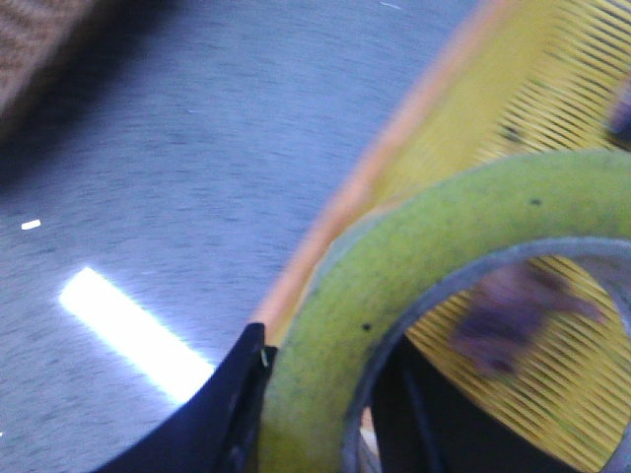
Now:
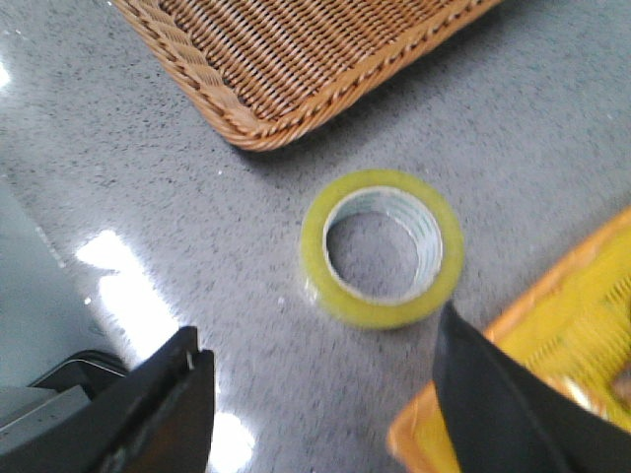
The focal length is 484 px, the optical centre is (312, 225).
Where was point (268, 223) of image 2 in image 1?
[5, 262]
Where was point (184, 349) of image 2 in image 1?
on the gripper
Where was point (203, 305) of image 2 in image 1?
out of view
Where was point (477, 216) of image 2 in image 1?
[263, 178]
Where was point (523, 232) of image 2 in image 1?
[320, 181]
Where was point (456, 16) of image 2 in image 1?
out of view
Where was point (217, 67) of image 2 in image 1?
out of view
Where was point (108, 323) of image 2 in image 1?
out of view
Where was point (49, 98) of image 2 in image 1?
out of view
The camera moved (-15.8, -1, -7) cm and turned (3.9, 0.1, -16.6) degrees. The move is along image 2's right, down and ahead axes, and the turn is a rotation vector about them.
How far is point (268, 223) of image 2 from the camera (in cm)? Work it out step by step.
Match in image 1: (5, 262)
Lens distortion: small
Without the rotation = (5, 262) rotated by (-3.9, -0.1, 16.6) degrees = (1, 205)
Parallax in x = 1 - 268 = -267 px
Pixels from centre = 1 - 312 = -311 px
Depth = (focal length * move right - pixels from centre * move ahead) / parallax = (484 * (-15.8) - (-311) * (-7)) / (-267) = (-7647.2 - 2177) / (-267) = -9824.2 / (-267) = 36.8 cm
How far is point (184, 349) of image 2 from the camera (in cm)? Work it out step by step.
Match in image 1: it moves with the camera, so can't triangulate
Depth ≈ 9.8 cm
